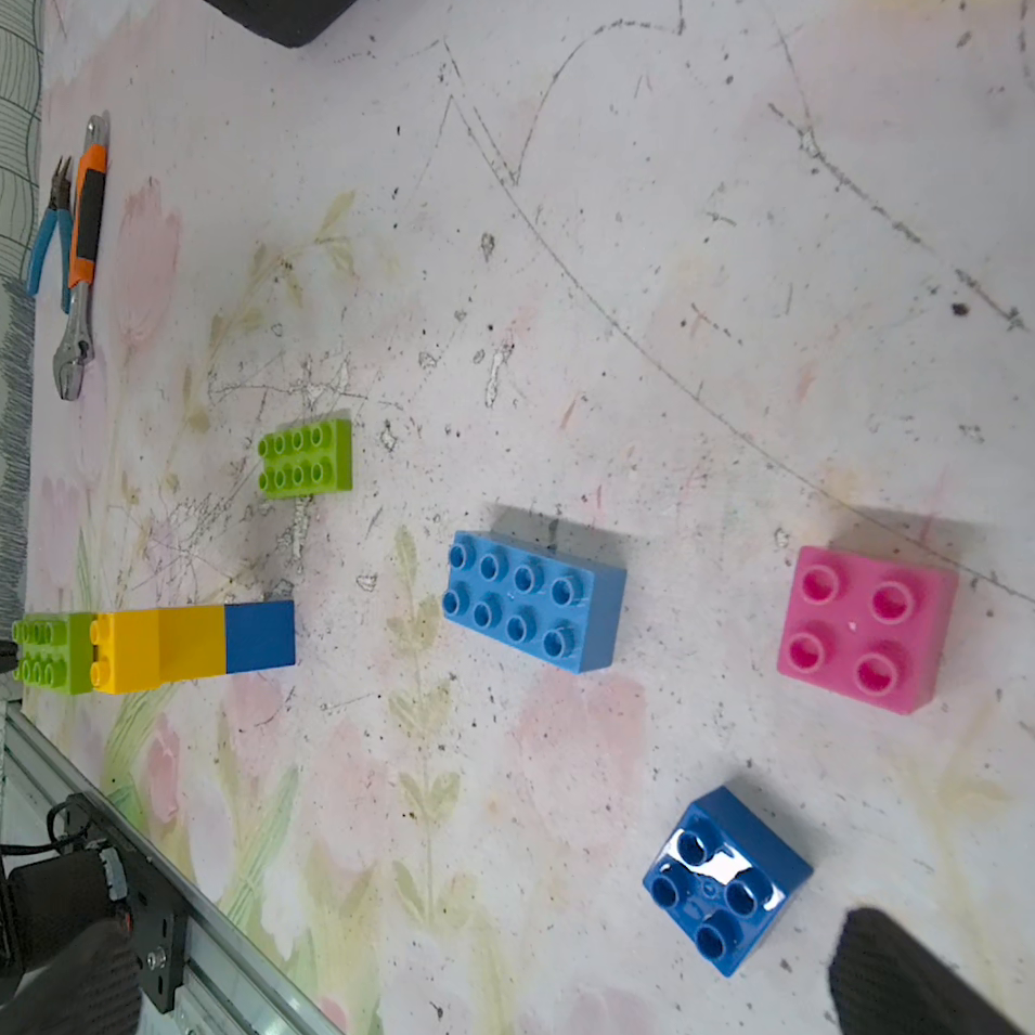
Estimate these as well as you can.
The light blue oblong brick is roughly 32 mm across.
Judging by eye, the dark blue square near (724, 876) is 199 mm from the camera.
The pink square near (865, 630) lies at a distance from the light blue oblong brick near (530, 600) of about 103 mm.
